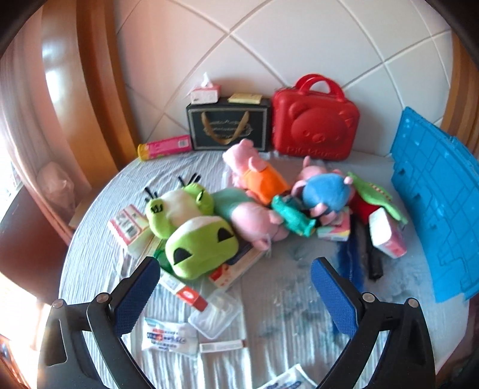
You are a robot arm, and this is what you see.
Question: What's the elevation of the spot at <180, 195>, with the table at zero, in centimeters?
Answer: 9.5 cm

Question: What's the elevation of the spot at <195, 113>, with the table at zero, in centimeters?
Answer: 15.9 cm

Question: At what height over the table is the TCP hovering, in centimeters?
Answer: 24.1 cm

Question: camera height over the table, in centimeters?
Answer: 36.1 cm

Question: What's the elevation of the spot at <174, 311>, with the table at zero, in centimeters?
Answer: 0.0 cm

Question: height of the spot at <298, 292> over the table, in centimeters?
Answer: 0.0 cm

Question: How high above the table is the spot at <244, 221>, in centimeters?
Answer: 9.1 cm

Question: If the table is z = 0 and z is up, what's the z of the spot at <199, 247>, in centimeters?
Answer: 9.1 cm

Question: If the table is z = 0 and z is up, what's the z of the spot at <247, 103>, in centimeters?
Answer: 18.2 cm

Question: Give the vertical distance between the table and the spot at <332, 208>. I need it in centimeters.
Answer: 10.0 cm

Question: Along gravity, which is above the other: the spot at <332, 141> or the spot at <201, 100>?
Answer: The spot at <201, 100>

